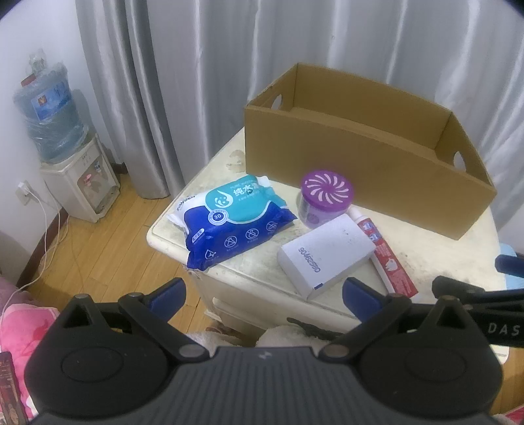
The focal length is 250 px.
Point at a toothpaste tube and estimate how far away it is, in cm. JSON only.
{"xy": [397, 282], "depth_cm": 26.7}
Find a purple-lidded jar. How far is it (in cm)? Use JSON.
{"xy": [326, 196], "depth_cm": 30.7}
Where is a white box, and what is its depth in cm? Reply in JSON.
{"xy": [315, 260], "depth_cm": 26.7}
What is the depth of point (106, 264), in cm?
94.8
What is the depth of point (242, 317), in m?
0.47
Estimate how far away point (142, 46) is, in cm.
54.8
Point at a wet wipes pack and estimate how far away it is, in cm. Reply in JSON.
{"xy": [226, 220], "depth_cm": 26.8}
